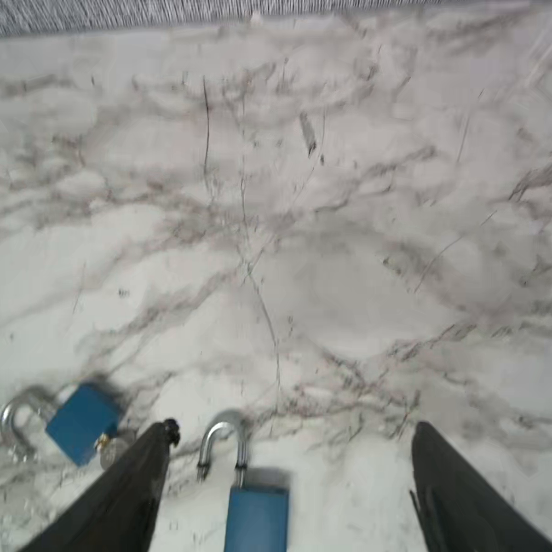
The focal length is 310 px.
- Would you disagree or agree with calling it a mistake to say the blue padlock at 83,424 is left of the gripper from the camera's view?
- Disagree
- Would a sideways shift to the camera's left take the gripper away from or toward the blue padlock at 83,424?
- Toward
